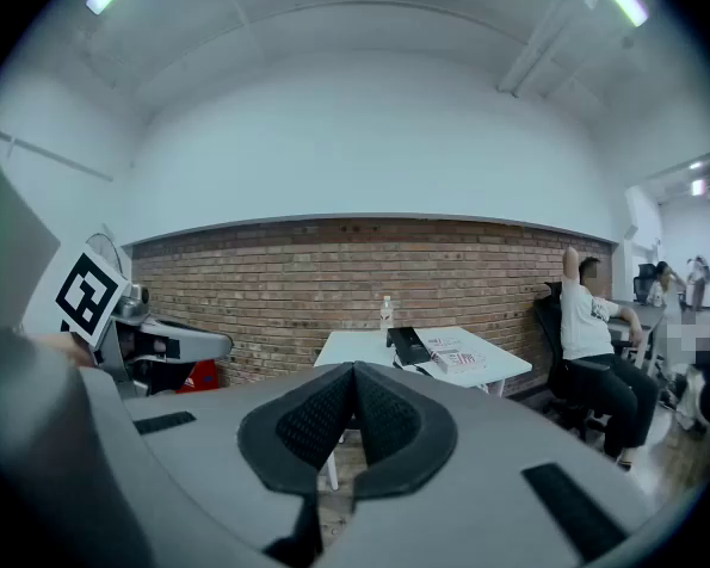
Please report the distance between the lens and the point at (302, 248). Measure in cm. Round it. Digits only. 110
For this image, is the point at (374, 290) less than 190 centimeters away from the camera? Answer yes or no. Yes
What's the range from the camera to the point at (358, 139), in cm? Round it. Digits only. 91
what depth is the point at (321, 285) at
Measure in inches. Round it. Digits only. 44
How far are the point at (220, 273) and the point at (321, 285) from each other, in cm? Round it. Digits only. 78
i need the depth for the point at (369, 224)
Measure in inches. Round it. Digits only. 43
